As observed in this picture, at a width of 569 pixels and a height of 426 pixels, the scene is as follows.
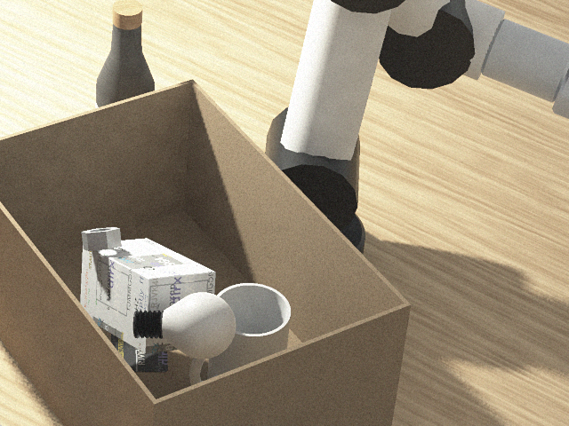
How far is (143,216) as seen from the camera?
78.73 inches

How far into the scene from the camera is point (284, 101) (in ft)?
7.212

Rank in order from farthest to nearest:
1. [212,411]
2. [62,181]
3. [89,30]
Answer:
1. [89,30]
2. [62,181]
3. [212,411]

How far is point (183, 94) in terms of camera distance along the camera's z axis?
192.7cm

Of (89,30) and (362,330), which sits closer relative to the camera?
(362,330)

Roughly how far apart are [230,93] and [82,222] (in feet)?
1.057

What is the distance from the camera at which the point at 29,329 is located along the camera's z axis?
1780 millimetres

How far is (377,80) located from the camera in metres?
2.245

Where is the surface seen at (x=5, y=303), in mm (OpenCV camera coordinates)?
(-264, 85, 1816)

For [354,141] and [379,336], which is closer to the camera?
[379,336]

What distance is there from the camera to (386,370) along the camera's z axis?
1729 millimetres

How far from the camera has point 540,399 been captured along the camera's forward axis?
1853mm

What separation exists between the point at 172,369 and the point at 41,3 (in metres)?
0.648

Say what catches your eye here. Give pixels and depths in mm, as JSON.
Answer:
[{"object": "nut", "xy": [101, 239], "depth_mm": 1765}]

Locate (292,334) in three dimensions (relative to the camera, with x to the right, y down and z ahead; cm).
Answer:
(0.7, 12.0, 189.4)

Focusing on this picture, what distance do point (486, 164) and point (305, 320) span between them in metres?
0.374

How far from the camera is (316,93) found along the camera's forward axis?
5.984 ft

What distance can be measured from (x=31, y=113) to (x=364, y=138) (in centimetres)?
37.5
